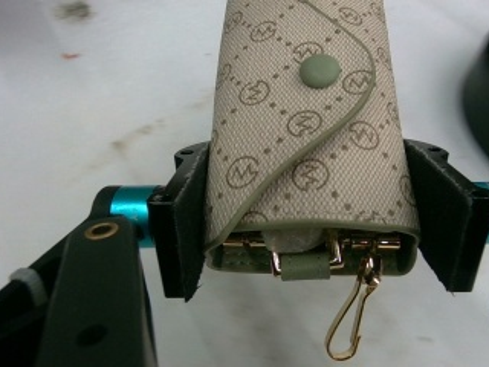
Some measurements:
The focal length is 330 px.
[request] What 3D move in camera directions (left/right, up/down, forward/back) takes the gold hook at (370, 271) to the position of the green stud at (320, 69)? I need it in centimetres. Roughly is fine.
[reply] left by 1 cm, then up by 6 cm, then forward by 0 cm
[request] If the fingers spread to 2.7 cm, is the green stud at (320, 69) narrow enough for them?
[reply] yes
